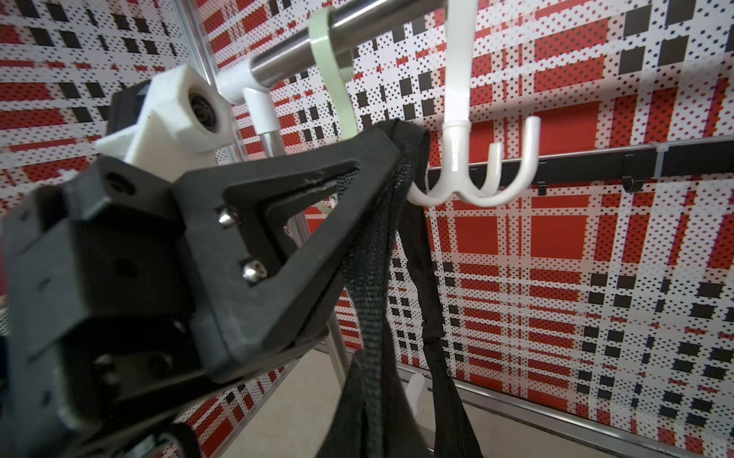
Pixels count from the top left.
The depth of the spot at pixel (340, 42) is 0.171 m.
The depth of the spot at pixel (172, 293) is 0.074 m.
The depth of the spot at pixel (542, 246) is 0.409 m.
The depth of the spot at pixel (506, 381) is 0.556 m.
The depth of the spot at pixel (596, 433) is 0.459 m.
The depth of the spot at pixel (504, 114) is 0.355 m.
